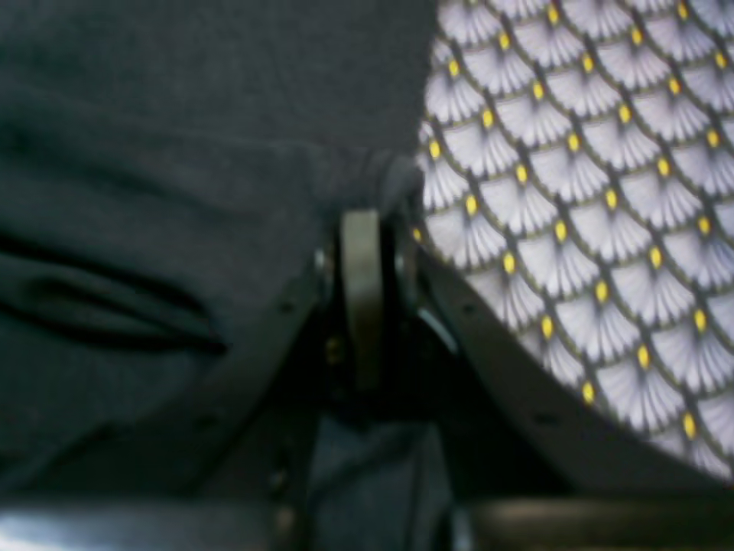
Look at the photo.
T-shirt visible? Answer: yes
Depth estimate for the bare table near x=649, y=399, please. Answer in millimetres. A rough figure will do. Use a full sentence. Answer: I can't tell, because I don't see any bare table.
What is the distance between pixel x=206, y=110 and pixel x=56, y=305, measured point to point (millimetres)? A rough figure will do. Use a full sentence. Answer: A string stretched from pixel x=206, y=110 to pixel x=56, y=305 would measure 93 millimetres.
